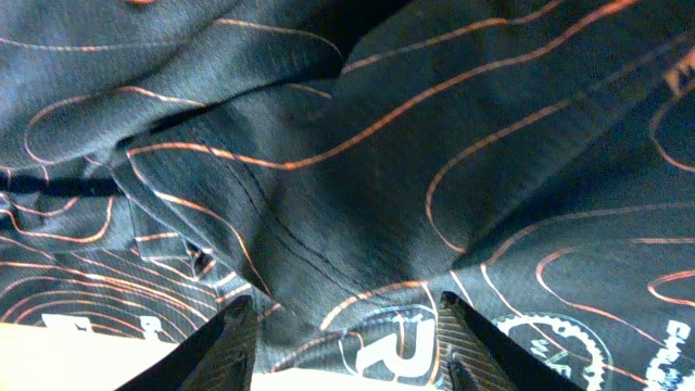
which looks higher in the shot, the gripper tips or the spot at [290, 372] The gripper tips are higher in the shot.
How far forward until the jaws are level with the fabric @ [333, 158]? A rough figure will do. Something like 2 centimetres.
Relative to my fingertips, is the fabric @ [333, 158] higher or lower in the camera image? In the camera image, the fabric @ [333, 158] appears higher than the fingertips.
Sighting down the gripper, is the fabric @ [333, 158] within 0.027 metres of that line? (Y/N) N
